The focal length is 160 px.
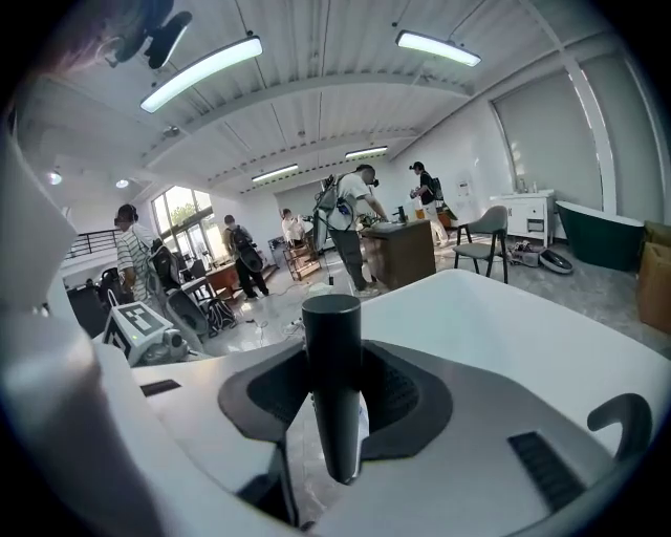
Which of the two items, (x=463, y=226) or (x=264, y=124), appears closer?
(x=463, y=226)

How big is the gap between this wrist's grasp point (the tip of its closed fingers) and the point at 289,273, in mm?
4350

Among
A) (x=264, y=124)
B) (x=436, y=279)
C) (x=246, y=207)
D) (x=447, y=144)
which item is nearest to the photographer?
(x=436, y=279)

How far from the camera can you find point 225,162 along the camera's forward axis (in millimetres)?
2811

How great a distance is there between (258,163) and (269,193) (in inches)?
59.88

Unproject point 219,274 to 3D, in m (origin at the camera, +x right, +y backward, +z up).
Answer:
(-2.394, -2.828, -0.231)

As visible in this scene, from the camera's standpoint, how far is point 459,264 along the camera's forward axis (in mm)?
1965

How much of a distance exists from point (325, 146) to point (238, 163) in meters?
2.18

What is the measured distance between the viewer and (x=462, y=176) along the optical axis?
283.7 cm

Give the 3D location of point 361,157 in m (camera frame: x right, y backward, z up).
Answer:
(0.842, -4.772, 3.565)

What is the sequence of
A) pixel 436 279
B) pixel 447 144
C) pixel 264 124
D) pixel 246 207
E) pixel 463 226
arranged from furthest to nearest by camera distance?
pixel 246 207 > pixel 447 144 > pixel 264 124 > pixel 463 226 > pixel 436 279

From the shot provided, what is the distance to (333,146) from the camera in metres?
3.45

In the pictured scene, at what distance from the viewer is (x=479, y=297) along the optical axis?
0.55 metres

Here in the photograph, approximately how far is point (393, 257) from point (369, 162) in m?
4.92

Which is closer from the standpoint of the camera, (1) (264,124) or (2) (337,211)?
(2) (337,211)

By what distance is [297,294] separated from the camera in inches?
105.14

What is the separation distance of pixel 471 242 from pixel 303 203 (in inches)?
191.68

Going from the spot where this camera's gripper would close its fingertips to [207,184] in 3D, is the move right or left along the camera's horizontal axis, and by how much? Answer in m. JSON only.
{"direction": "left", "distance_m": 3.352}

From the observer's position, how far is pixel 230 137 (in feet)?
6.87

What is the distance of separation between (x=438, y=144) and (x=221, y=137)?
4.85 metres

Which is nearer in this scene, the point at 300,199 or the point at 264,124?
the point at 264,124

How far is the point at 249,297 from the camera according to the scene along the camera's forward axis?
306.2cm

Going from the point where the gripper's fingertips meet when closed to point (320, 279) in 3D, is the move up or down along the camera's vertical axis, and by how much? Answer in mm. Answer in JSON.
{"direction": "down", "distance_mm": 271}

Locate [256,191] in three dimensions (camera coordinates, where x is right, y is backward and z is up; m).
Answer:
(-2.685, -4.742, 2.408)

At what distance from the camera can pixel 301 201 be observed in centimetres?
508.5

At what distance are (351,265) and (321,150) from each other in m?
3.38

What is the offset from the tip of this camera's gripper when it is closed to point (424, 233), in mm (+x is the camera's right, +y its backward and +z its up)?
(855, -1300, 340)
